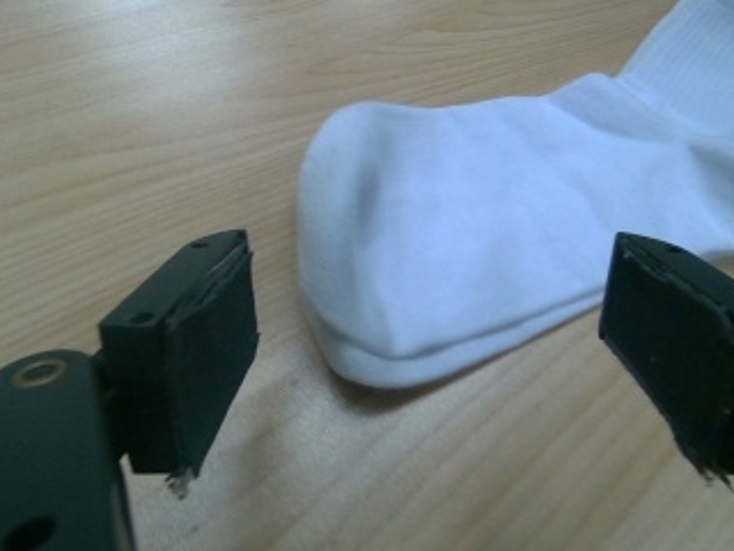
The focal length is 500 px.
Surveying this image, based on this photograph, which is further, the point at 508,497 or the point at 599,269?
the point at 599,269

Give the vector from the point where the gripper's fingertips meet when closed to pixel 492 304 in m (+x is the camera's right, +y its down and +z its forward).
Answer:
(0.020, 0.006, 0.033)

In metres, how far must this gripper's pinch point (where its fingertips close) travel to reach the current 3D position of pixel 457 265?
0.041

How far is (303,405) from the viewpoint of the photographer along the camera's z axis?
0.432 ft

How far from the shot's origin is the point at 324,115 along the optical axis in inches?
7.32

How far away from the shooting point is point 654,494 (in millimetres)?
126

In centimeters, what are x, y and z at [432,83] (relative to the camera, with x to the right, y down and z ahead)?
(2.7, -7.8, 20.0)

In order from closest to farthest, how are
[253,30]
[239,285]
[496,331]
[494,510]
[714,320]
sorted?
[714,320]
[239,285]
[494,510]
[496,331]
[253,30]

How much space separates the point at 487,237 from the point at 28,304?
0.132 meters

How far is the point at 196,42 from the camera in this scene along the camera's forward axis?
0.658 feet

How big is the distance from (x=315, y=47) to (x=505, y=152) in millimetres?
92

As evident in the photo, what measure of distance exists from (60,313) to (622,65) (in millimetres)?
239

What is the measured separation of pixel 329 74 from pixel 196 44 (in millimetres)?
54

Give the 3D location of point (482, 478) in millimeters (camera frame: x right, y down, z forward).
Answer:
(30, 52, 126)

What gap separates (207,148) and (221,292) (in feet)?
0.334

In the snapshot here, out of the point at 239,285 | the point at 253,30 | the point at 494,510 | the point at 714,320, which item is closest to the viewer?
the point at 714,320

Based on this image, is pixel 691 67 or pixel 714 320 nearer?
pixel 714 320

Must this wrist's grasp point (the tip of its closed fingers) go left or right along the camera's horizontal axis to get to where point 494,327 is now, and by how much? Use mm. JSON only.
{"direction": "right", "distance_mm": 20}

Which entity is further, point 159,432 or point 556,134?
point 556,134

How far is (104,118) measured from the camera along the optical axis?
0.177m

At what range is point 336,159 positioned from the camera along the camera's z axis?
15.7 centimetres

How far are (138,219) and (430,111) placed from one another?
4.15 inches

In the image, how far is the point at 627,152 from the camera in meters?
0.181

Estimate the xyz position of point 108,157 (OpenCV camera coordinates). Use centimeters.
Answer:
(-8.4, -3.9, 16.8)

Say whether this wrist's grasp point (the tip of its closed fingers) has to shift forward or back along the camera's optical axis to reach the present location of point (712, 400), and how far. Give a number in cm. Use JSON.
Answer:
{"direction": "back", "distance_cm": 3.9}

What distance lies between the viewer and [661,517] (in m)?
0.124

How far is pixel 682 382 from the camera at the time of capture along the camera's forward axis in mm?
79
